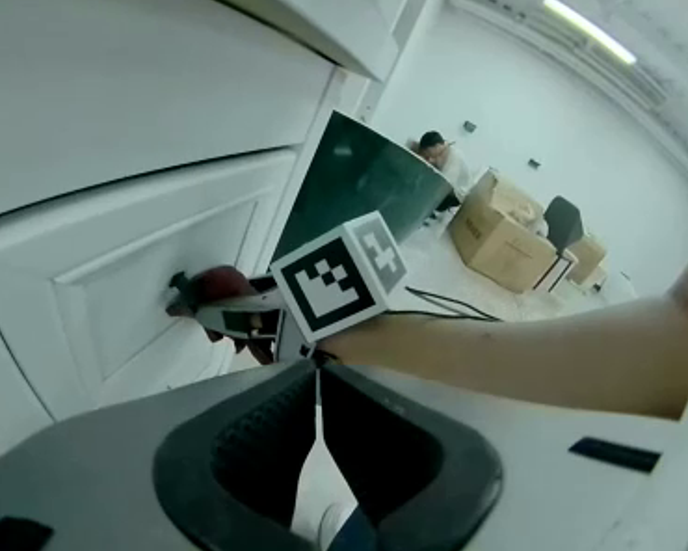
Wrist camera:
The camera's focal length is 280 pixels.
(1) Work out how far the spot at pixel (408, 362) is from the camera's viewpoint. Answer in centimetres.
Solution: 19.8 centimeters.
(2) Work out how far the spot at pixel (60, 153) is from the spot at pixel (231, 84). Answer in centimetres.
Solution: 10.5 centimeters.
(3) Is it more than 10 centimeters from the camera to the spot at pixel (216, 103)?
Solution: Yes.
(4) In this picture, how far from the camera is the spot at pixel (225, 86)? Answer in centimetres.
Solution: 13.1 centimeters.
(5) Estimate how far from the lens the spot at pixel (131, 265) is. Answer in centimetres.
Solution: 14.8 centimeters.
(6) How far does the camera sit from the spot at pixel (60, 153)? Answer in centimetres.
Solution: 6.8 centimeters.
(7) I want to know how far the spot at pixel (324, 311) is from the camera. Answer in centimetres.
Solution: 19.6 centimeters.
